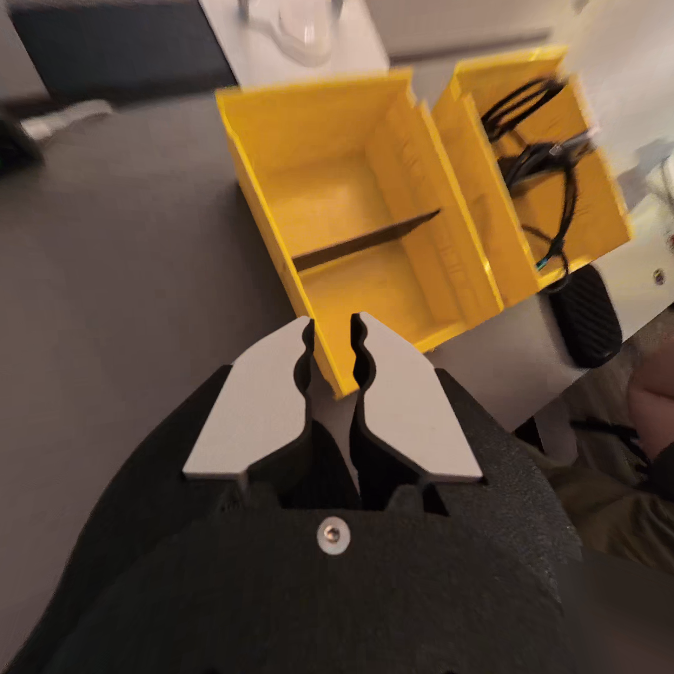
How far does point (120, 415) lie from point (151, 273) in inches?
5.85

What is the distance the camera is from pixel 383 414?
77mm

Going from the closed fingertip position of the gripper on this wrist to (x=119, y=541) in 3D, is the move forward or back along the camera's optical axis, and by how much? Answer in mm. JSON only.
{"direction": "back", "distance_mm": 92}

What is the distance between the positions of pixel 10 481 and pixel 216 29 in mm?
528

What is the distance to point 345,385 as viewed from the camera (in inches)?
10.72

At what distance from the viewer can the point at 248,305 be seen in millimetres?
331

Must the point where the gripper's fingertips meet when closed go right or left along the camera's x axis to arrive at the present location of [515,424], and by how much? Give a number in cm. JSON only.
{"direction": "right", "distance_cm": 28.0}

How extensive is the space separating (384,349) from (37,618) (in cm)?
40.0

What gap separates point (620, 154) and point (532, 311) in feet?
1.451

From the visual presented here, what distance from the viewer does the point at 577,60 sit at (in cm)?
56.9

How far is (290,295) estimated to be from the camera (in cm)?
32.1

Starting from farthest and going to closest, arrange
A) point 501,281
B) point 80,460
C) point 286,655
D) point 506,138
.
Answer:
point 506,138 > point 501,281 > point 80,460 > point 286,655

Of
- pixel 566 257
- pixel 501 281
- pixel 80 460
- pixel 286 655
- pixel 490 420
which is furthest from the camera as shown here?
pixel 566 257

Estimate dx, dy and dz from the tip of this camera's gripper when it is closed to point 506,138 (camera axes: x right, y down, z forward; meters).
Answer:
(0.275, -0.313, 0.314)

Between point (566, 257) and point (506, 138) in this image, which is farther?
point (506, 138)

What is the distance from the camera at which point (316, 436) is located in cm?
33.2

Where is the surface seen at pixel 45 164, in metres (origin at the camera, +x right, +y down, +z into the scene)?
(-0.290, -0.172, 0.281)

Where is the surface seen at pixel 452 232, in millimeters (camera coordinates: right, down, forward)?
(136, -123, 334)

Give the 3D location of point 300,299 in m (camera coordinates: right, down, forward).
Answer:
(-0.034, -0.035, 0.263)

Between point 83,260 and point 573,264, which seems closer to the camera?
point 83,260

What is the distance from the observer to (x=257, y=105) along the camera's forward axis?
261 mm

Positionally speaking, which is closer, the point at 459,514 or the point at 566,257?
the point at 459,514

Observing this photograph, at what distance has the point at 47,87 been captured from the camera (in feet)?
0.939

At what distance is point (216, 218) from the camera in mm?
328

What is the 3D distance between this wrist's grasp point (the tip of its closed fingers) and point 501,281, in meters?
0.339

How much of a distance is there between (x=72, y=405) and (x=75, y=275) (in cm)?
12.8
